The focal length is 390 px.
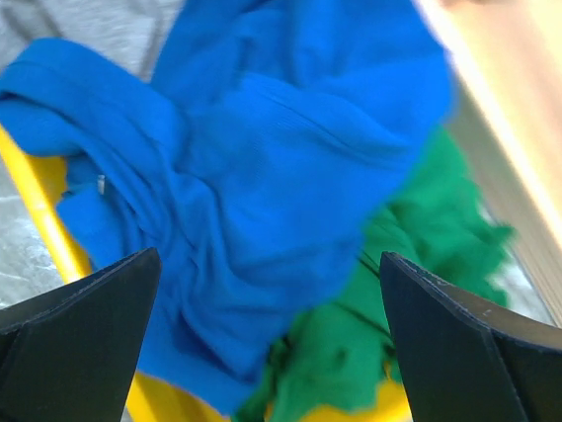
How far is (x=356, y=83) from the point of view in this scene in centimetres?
21.6

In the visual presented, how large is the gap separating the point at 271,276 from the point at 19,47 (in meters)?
0.193

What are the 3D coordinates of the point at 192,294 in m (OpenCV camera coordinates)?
(-0.051, 0.048, 0.221)

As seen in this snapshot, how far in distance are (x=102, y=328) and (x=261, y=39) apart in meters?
0.208

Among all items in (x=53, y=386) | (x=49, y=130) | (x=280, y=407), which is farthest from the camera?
(x=280, y=407)

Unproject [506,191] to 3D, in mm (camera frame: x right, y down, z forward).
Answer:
(193, -17, 328)

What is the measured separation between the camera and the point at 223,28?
0.268m

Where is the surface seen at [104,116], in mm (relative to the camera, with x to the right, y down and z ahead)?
(-99, -53, 216)

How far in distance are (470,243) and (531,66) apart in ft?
0.751

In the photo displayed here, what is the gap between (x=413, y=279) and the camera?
0.112 m

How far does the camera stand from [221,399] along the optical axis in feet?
0.709

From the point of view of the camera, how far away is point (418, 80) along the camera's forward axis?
0.218 metres

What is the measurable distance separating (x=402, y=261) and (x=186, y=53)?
209mm

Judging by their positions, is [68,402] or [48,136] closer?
[68,402]

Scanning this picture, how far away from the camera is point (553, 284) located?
0.346 meters

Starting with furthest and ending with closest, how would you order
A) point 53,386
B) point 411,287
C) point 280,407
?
point 280,407, point 411,287, point 53,386

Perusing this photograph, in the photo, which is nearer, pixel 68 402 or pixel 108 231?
pixel 68 402

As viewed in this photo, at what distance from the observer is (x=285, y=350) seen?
0.262 meters

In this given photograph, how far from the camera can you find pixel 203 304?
8.71 inches

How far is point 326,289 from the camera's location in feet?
0.767

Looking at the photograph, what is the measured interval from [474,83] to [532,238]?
147 millimetres

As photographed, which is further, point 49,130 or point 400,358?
point 49,130

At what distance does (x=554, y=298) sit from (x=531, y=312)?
0.025 meters
